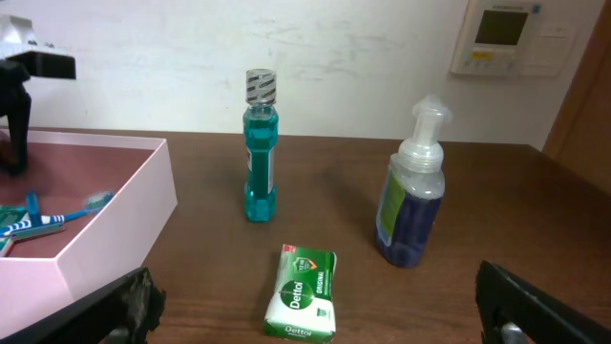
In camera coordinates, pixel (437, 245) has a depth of 371 millimetres.
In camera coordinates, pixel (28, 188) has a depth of 391 millimetres.
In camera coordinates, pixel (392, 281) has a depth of 318 millimetres.
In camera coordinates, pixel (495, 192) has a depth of 489 millimetres.
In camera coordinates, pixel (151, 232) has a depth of 333 millimetres.
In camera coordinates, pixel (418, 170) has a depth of 296 millimetres.
